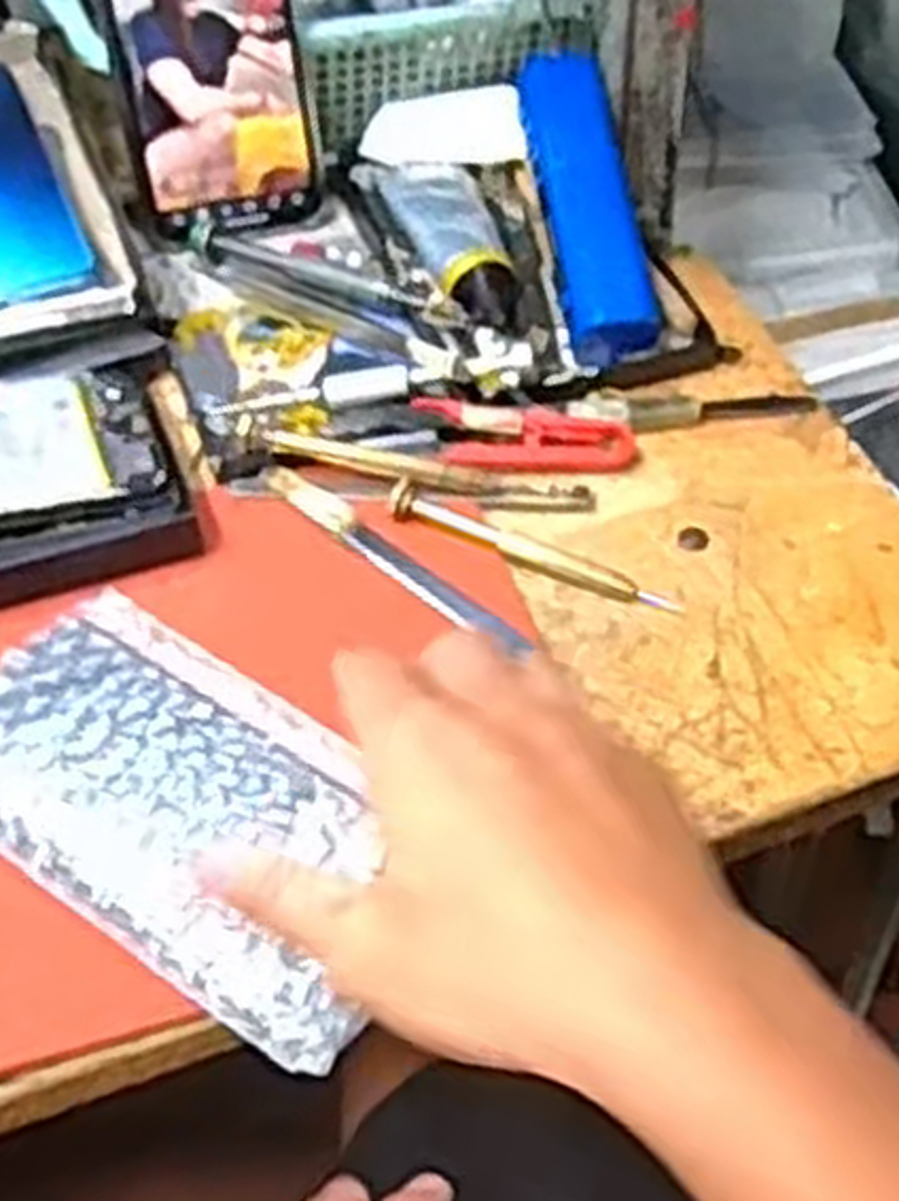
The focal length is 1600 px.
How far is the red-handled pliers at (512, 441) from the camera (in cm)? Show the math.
Edges: (411, 412), (632, 431)
Real size parallel to the image plane ~ 8.3 cm
Apparent size = sqrt((632 - 411)**2 + (431 - 412)**2) = 222 px
Depth = focal length * real size / apparent size = 1600 * 8.3 / 222 = 59.8 cm
